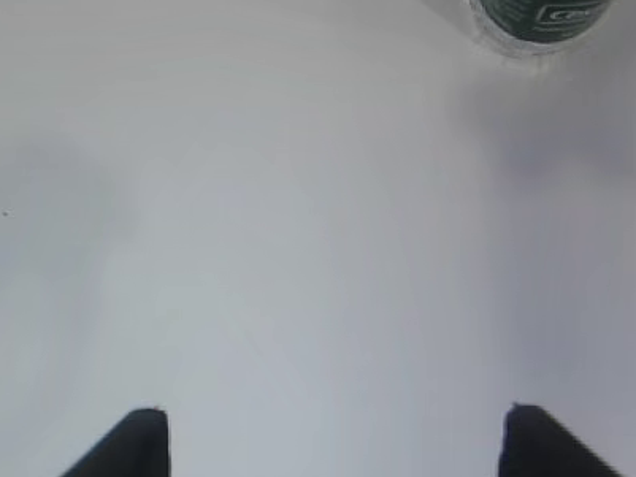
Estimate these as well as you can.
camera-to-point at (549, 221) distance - 359 millimetres
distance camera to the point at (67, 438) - 361 millimetres
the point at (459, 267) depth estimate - 359 millimetres
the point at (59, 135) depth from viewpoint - 376 millimetres
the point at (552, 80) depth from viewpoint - 366 millimetres
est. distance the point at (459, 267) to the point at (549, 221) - 46 millimetres
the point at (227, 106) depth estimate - 373 millimetres
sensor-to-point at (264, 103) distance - 373 millimetres
